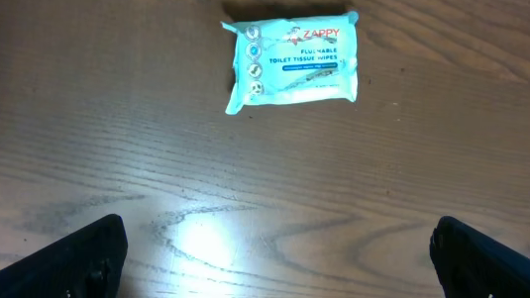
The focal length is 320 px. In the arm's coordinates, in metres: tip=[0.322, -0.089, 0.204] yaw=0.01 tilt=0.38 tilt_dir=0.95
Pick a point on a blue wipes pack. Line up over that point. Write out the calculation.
Blue wipes pack: pixel (295, 63)
Where the gripper would land: (222, 123)
Error right in the image ≈ 0.060 m
Error up in the image ≈ 0.054 m
Image right, in the arm's axes = (cos(yaw), sin(yaw)) = (cos(0.01), sin(0.01)) = (1.000, 0.010)
Image up, in the arm's axes = (-sin(yaw), cos(yaw)) = (-0.010, 1.000)
Move = error right * image right + error up * image up = 0.060 * (1.000, 0.010) + 0.054 * (-0.010, 1.000) = (0.059, 0.055) m
Target = tip + move = (0.322, -0.089) + (0.059, 0.055) = (0.381, -0.034) m
Length of the move = sqrt(0.059^2 + 0.055^2) = 0.081 m
Lined up already (within 0.02 m)? 0.081 >= 0.02, so no
